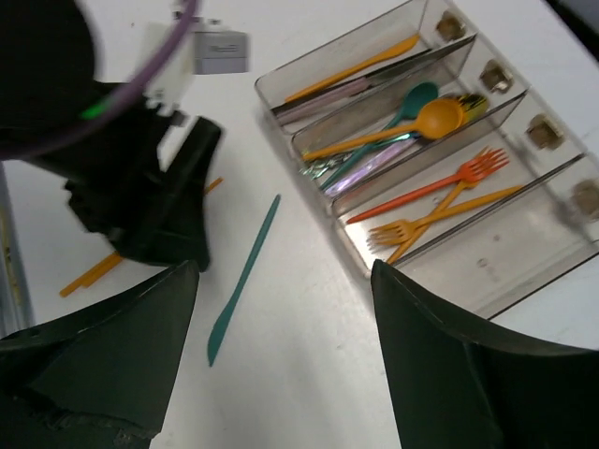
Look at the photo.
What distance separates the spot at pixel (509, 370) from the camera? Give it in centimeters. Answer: About 5.4 centimeters from the camera.
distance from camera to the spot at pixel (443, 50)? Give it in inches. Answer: 14.9 inches.
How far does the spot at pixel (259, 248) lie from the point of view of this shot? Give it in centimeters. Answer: 39.1 centimeters, roughly.
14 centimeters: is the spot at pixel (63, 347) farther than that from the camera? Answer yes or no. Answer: no
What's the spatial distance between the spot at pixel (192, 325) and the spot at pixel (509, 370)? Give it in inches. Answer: They're about 14.1 inches apart.
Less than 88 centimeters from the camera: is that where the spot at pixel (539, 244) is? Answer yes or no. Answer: yes
